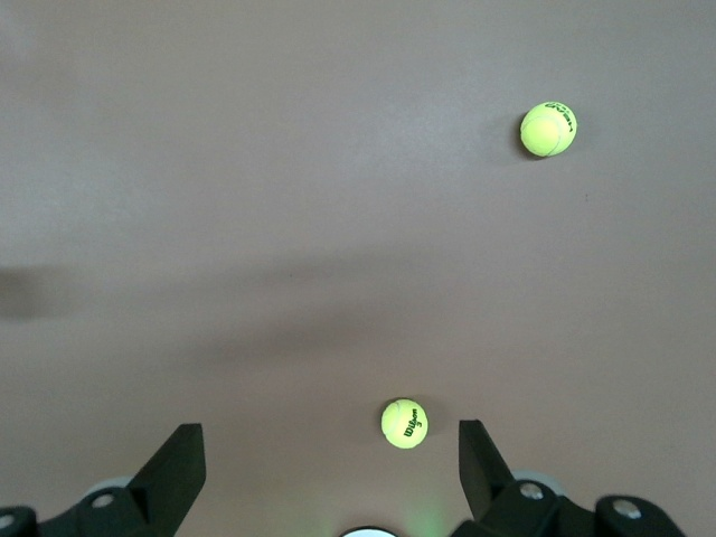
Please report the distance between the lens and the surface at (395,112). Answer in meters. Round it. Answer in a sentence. The surface at (395,112) sits 0.59 meters from the camera.
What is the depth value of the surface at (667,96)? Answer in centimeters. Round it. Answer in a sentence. The camera is separated from the surface at (667,96) by 57 centimeters.
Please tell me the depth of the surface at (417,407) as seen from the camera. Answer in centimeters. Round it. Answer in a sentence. In this image, the depth of the surface at (417,407) is roughly 64 centimeters.
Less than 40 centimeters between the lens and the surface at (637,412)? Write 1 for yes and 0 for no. 0
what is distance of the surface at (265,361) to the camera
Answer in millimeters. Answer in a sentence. Looking through the camera, the surface at (265,361) is about 667 millimeters away.
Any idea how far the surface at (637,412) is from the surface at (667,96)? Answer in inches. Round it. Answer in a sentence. The distance of the surface at (637,412) from the surface at (667,96) is about 18 inches.
